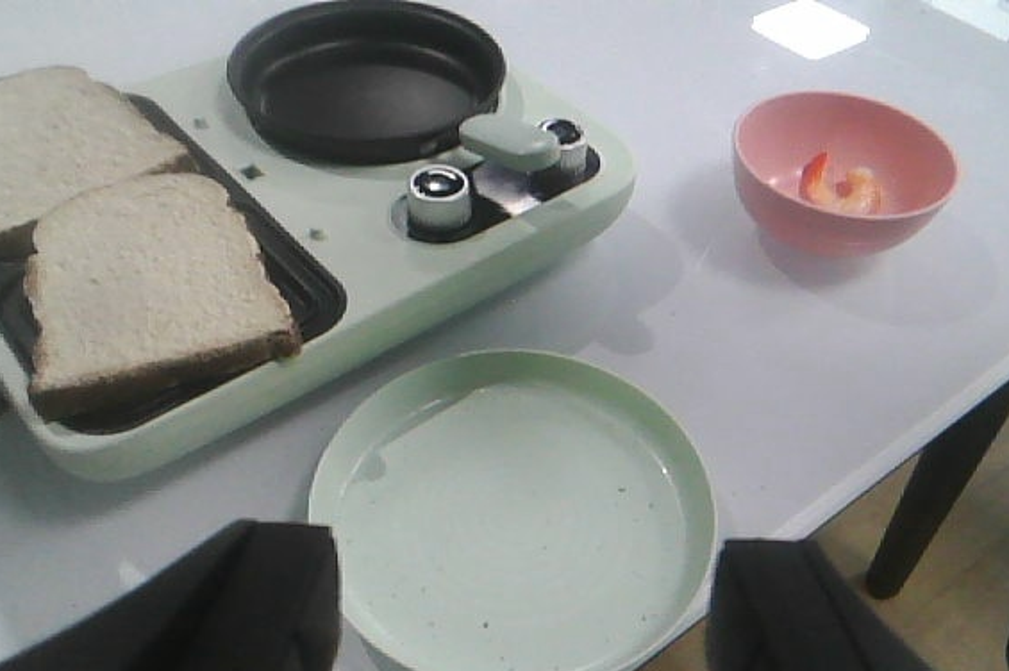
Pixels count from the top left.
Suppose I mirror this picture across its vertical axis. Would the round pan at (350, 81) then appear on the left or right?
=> right
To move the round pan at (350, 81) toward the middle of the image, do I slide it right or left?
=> right
